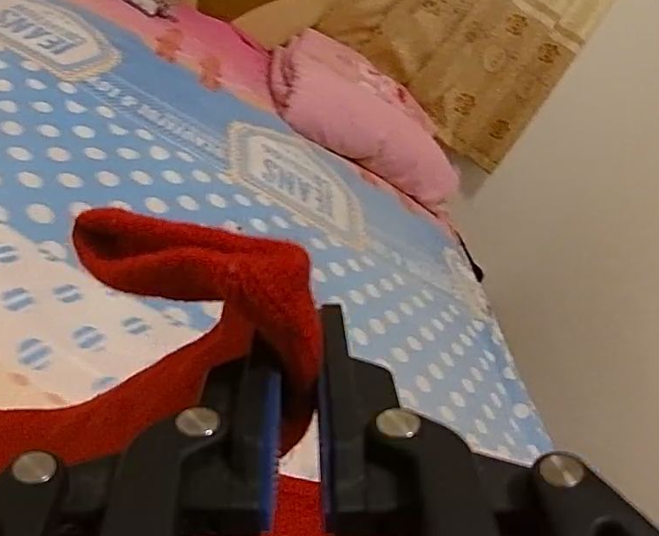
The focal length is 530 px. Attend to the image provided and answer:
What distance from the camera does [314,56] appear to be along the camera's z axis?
54.11 inches

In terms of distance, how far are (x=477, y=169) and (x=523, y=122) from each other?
0.850ft

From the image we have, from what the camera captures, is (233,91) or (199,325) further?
(233,91)

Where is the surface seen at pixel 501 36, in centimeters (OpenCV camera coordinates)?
(59.6, -76.0, 159.9)

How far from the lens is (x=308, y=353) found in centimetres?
9.4

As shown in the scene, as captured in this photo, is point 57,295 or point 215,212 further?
point 215,212

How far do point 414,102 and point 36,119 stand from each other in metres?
1.246

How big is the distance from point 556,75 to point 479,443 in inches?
59.73

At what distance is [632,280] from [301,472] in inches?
64.97

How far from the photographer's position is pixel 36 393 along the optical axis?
0.346 m

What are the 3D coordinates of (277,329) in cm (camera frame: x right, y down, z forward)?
(-0.9, 1.1, 9.0)

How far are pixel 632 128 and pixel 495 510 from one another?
2.237 m

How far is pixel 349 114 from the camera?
1.241 metres

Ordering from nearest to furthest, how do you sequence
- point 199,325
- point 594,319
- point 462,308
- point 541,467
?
point 541,467 → point 199,325 → point 462,308 → point 594,319

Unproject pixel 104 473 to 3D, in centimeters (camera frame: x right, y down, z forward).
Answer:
(-3.3, 3.3, 7.2)

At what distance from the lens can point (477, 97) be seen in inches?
67.32

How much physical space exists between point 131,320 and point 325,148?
0.845m

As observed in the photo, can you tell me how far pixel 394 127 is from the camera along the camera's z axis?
1.301 metres

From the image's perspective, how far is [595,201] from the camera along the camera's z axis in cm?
198.4

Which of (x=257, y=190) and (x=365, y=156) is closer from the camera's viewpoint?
(x=257, y=190)

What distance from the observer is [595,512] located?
6.1 centimetres

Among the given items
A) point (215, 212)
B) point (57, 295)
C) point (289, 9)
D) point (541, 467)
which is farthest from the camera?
point (289, 9)

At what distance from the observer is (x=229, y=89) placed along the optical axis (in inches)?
43.62
